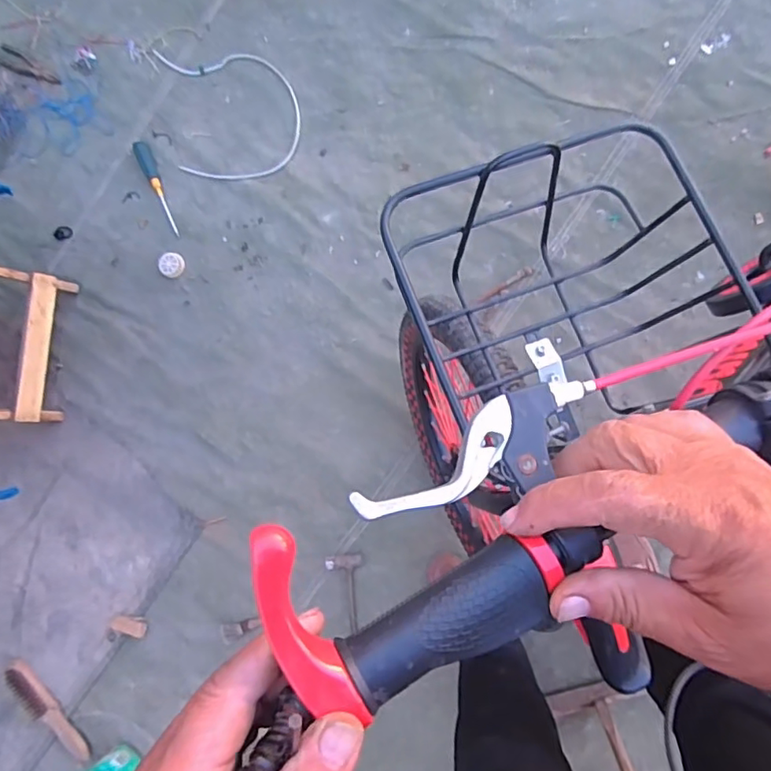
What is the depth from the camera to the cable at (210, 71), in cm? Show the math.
Edge pixels: (151, 50), (288, 164)
True span across the view: about 36.3 cm
Span in the image = sqrt((288 - 151)^2 + (164 - 50)^2) = 178 px
Focal length: about 560 px
Depth = focal length * true span / span in the image = 560 * 36.3 / 178 = 114.2 cm
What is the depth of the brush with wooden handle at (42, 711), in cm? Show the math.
Edge pixels: (9, 663), (87, 762)
True span across the view: about 26.3 cm
Span in the image = sqrt((87 - 9)^2 + (762 - 663)^2) = 126 px
Depth = focal length * true span / span in the image = 560 * 26.3 / 126 = 116.9 cm
